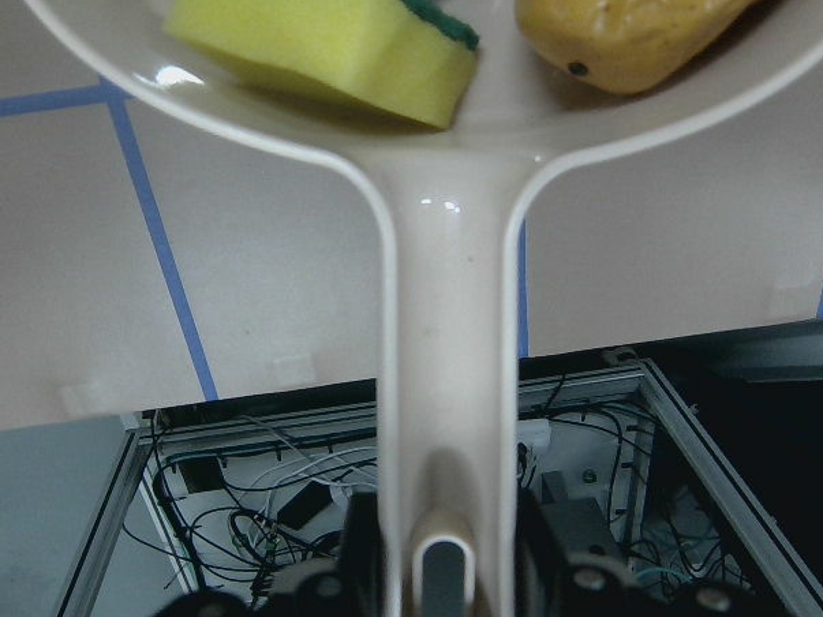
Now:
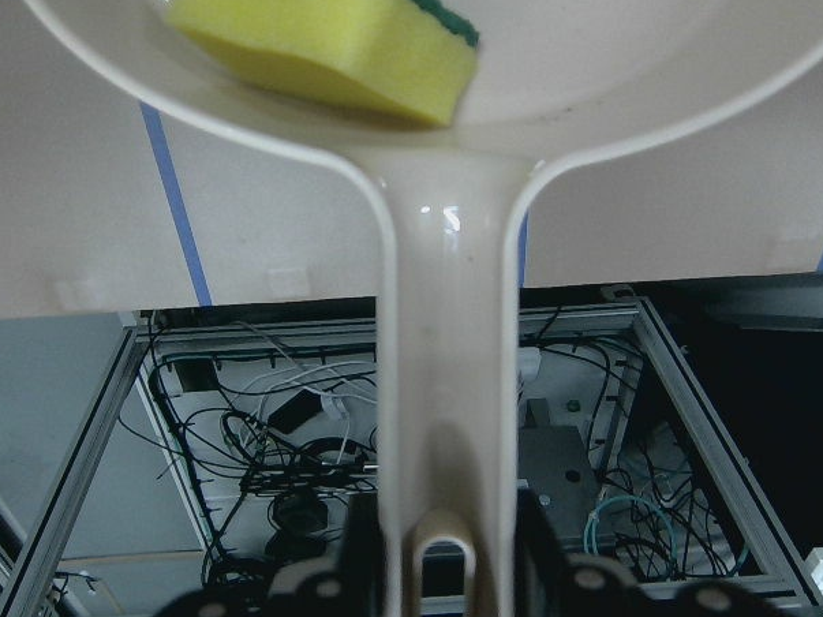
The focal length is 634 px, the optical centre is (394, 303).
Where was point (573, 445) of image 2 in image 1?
[594, 518]
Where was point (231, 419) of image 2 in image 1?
[239, 518]
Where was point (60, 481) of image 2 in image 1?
[65, 598]
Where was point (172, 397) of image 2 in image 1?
[178, 500]
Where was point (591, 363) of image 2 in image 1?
[602, 431]
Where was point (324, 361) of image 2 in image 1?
[331, 449]
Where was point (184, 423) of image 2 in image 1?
[191, 526]
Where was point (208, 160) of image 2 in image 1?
[209, 256]
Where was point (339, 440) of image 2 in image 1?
hidden
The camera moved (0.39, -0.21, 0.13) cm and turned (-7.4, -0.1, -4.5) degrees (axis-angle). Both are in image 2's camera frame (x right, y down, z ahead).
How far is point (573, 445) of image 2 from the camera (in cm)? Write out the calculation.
In image 1: (594, 518)
Lens distortion: small
Corrected for the turn = (594, 518) rotated by (7.4, 0.1, 4.5) degrees = (574, 445)
Parallax in x = 574 - 573 = 1 px, too small to triangulate
Depth by eye: about 138.6 cm
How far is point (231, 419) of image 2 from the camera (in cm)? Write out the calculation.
In image 1: (239, 518)
Lens distortion: small
Corrected for the turn = (239, 518) rotated by (7.4, 0.1, 4.5) degrees = (233, 418)
Parallax in x = 233 - 231 = 2 px, too small to triangulate
Depth by eye: about 146.8 cm
